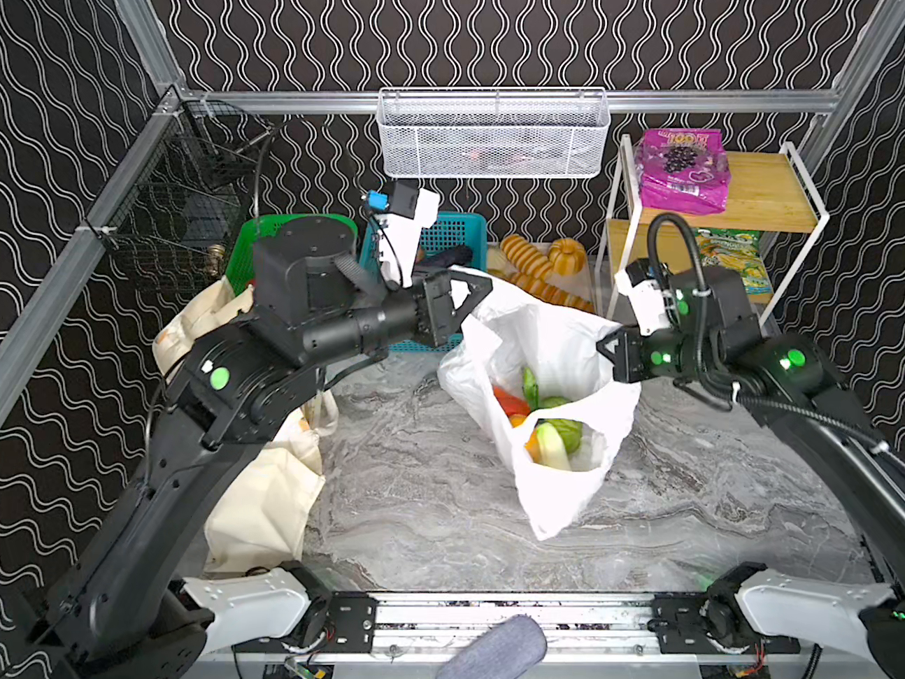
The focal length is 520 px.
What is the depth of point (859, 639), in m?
0.491
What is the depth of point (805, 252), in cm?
84.8
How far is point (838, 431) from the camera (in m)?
0.443
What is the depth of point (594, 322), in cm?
66.0
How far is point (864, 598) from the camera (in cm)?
49.9
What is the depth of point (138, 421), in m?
0.854
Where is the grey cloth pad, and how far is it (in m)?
(515, 644), 0.719 m
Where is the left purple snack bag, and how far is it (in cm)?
(687, 172), 81.6 cm
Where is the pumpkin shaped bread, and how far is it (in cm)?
(568, 256), 118.0 cm
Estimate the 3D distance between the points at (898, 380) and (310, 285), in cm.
90.4
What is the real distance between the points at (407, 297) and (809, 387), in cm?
36.5
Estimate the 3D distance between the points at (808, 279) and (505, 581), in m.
0.832
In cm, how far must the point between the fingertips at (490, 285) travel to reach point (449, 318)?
6.6
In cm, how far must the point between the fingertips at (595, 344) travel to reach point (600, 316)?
7.7
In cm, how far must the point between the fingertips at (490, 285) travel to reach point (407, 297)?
10.8
